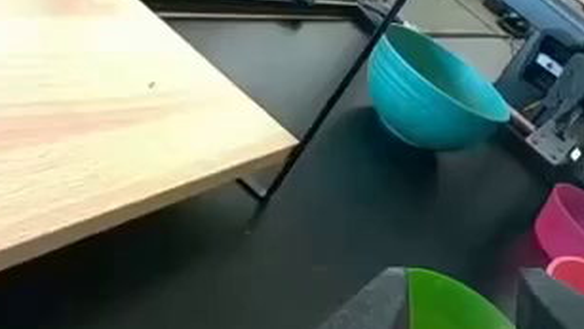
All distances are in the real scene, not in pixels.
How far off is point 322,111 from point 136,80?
7.97 inches

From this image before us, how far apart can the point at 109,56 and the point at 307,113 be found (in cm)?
20.7

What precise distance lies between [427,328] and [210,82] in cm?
19.4

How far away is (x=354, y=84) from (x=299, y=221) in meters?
0.270

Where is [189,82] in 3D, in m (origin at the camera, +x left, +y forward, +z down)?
(0.057, 0.374, -0.047)

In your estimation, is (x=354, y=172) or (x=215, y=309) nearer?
(x=215, y=309)

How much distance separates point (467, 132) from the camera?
54.5 cm

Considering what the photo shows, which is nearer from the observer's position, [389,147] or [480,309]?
[480,309]

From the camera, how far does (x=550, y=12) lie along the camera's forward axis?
1074mm

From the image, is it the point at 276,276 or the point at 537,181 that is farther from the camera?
the point at 537,181

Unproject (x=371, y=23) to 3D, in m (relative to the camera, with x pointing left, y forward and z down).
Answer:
(-0.107, 0.811, -0.184)

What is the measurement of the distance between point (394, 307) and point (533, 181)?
0.658 metres

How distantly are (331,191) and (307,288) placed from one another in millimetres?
111

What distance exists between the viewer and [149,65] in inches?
14.42

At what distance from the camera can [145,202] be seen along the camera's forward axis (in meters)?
0.280

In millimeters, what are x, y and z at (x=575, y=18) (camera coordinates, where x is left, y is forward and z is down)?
(-520, 1071, -272)

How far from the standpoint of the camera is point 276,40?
622 millimetres

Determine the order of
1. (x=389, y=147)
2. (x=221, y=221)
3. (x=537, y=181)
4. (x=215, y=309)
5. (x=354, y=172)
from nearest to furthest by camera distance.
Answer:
(x=215, y=309) < (x=221, y=221) < (x=354, y=172) < (x=389, y=147) < (x=537, y=181)

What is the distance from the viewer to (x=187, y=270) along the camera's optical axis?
324 mm

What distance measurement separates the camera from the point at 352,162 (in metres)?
0.499

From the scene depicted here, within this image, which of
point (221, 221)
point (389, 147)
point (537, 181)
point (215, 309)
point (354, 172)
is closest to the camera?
point (215, 309)

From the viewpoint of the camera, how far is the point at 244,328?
310 mm

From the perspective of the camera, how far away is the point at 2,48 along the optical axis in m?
0.315
